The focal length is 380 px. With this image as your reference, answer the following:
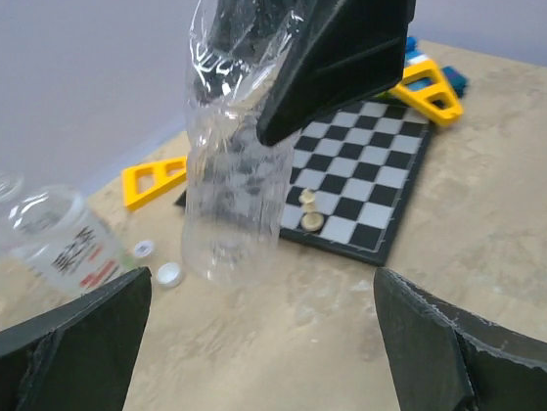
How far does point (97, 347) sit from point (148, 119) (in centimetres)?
66.5

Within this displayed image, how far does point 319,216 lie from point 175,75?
1.369 ft

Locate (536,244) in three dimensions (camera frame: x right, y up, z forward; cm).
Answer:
(30.7, -4.5, 43.2)

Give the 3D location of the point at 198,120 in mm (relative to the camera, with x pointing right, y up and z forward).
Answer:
(-36, 40, 184)

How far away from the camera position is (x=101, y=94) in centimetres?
63.4

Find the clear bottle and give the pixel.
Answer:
(232,180)

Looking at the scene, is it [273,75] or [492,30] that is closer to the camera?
[273,75]

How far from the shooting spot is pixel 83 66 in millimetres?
599

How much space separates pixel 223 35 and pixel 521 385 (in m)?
0.160

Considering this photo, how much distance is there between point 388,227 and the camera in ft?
1.527

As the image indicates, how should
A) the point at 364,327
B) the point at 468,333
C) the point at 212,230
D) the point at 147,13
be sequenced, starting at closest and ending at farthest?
the point at 468,333
the point at 212,230
the point at 364,327
the point at 147,13

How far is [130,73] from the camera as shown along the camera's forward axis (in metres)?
0.653

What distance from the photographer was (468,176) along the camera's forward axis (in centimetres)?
51.8

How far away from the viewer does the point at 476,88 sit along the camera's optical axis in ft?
2.104

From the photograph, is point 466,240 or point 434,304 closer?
point 434,304

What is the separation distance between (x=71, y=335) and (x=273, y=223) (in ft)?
0.471

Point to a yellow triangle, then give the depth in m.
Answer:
[154,182], 0.646 m

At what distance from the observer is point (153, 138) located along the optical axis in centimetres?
73.3

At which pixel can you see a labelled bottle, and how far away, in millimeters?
(56, 244), 369 millimeters

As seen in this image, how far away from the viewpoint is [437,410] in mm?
87
